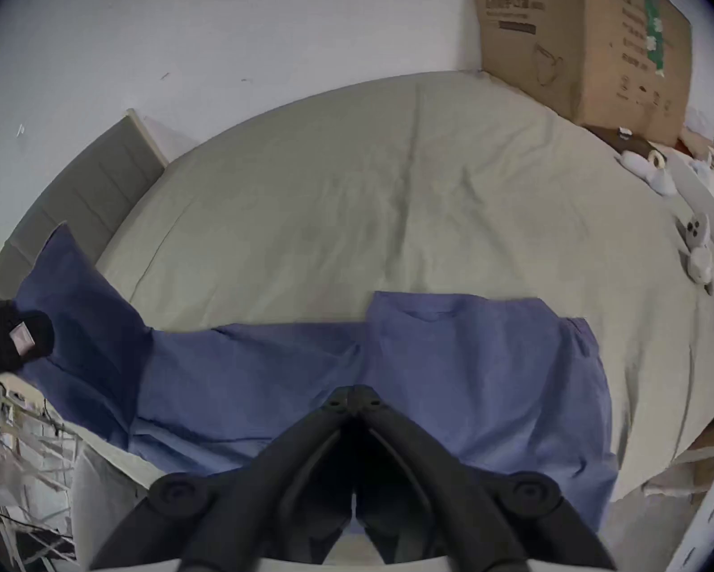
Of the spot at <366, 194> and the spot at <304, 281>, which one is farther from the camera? The spot at <366, 194>.
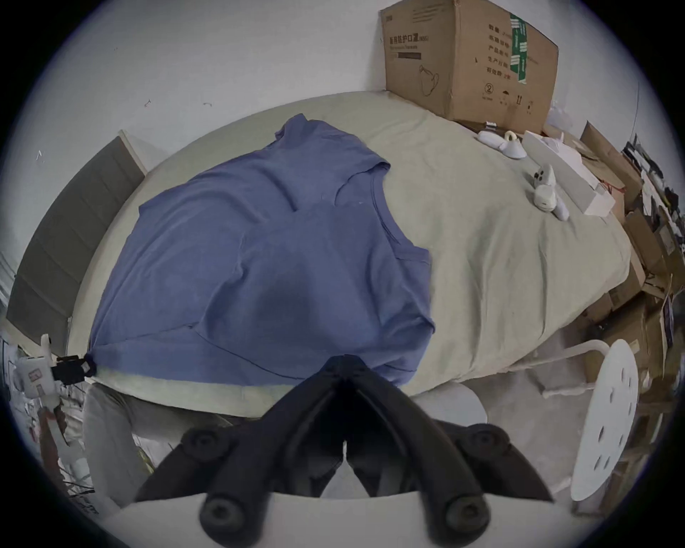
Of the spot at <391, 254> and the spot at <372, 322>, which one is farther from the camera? The spot at <391, 254>.
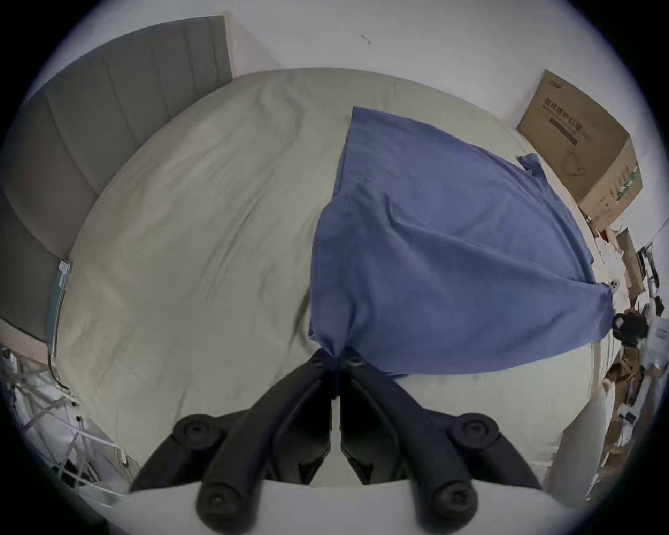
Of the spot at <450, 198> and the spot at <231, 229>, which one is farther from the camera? The spot at <450, 198>.
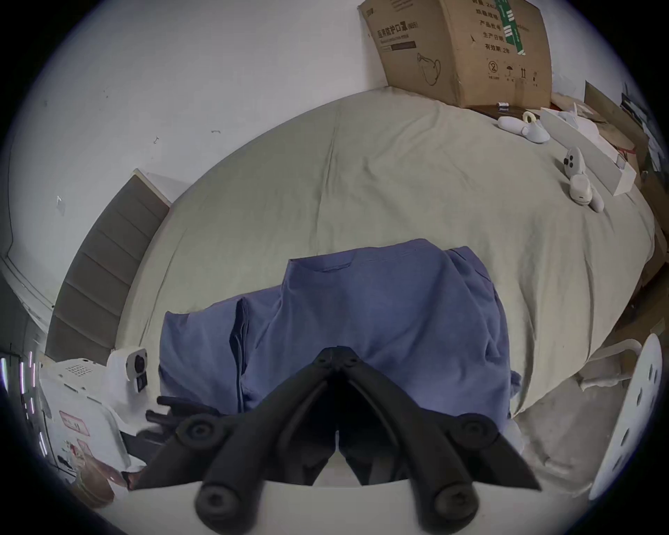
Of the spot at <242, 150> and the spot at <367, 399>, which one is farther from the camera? The spot at <242, 150>.
